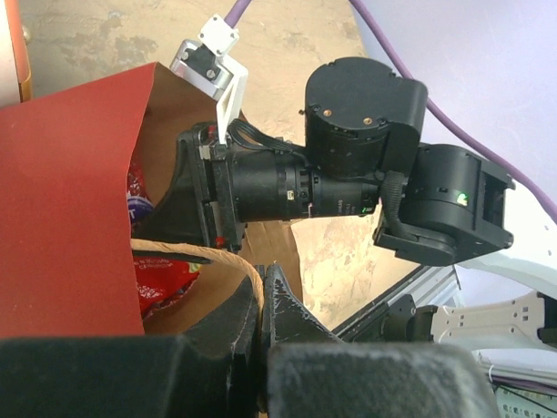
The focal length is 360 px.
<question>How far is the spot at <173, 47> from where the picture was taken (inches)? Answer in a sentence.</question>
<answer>The distance from the camera to the spot at <173, 47> is 20.9 in.</answer>
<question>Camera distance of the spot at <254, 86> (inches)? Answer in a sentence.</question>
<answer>The spot at <254, 86> is at a depth of 23.9 in.</answer>
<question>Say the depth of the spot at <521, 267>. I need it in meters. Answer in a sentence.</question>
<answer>In this image, the depth of the spot at <521, 267> is roughly 0.254 m.</answer>
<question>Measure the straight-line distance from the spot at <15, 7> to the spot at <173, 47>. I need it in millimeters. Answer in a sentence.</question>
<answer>The estimated distance from the spot at <173, 47> to the spot at <15, 7> is 325 mm.</answer>
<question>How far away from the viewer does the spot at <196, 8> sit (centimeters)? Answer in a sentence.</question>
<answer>From where the picture was taken, the spot at <196, 8> is about 56.7 cm away.</answer>
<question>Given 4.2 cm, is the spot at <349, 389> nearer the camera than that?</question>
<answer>Yes</answer>
